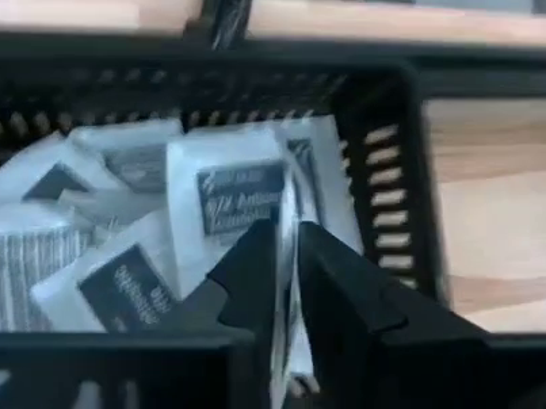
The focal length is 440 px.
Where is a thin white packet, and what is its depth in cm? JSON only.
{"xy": [53, 167], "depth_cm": 14.0}
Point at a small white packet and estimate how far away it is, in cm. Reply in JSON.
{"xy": [2, 245], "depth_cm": 13.0}
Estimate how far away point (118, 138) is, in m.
0.148
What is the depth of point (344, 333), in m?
0.070
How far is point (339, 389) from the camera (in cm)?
7.3
